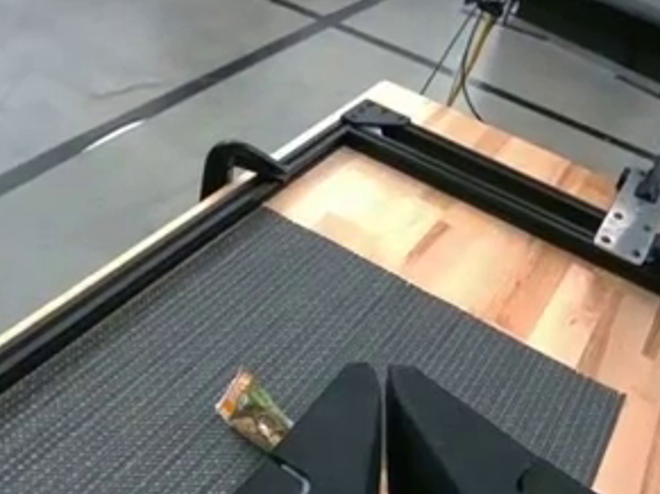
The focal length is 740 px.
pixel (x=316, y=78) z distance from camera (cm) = 282.7
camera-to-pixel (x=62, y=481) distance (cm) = 44.1
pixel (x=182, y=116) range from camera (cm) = 244.3
